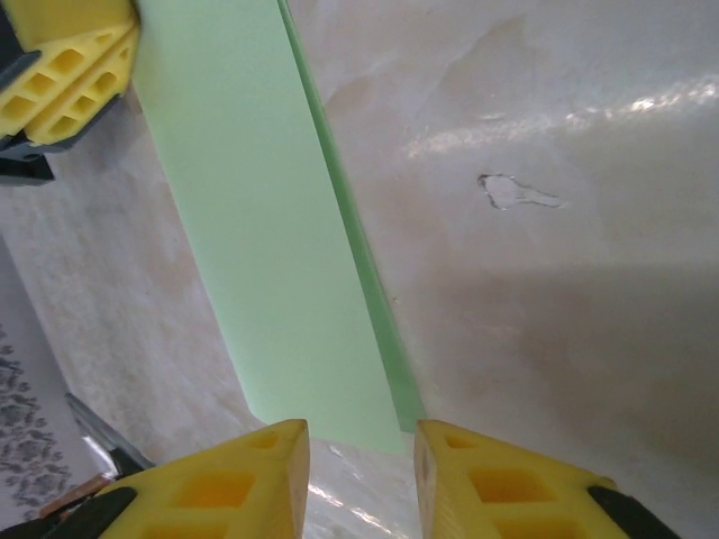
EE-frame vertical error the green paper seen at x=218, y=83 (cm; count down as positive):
-7
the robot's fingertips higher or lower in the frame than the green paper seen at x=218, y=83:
lower
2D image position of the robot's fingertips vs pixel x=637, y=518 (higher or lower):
higher
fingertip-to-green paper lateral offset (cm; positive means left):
5
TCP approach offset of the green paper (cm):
8
